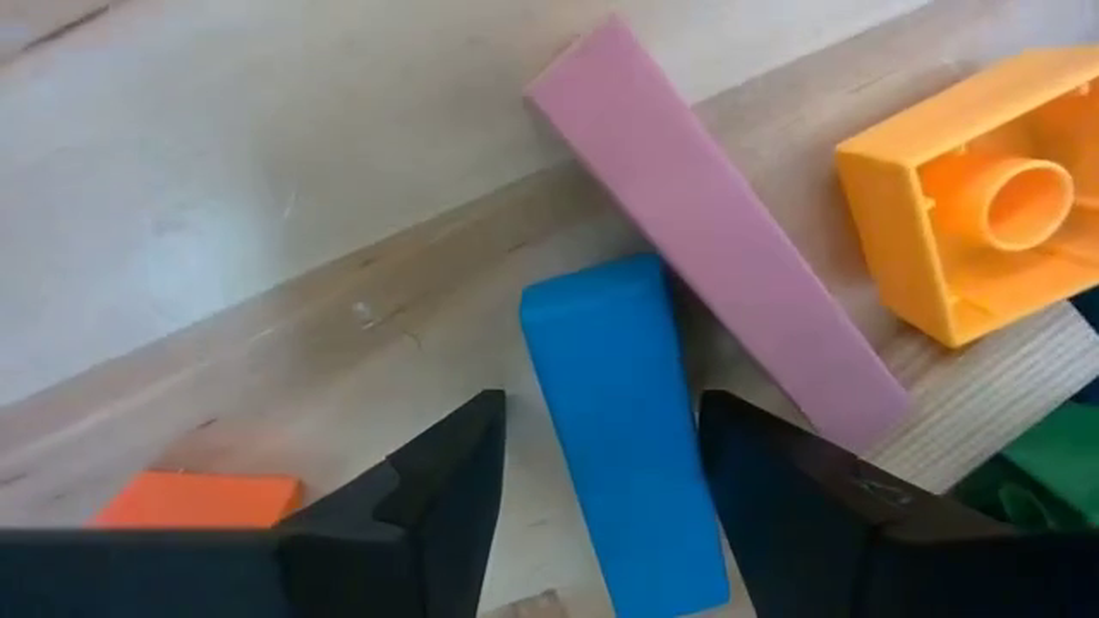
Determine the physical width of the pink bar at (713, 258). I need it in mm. 16 millimeters
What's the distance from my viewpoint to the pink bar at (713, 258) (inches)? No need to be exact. 3 inches
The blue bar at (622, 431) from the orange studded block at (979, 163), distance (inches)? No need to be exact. 3 inches
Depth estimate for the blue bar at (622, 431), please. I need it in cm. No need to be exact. 10 centimeters
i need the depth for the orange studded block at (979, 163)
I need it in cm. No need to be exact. 8 centimeters
